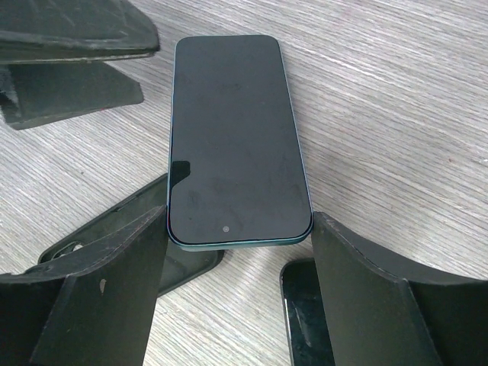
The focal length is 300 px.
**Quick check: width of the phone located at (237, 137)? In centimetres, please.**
~6.8 cm

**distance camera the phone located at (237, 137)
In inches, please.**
~6.3 in

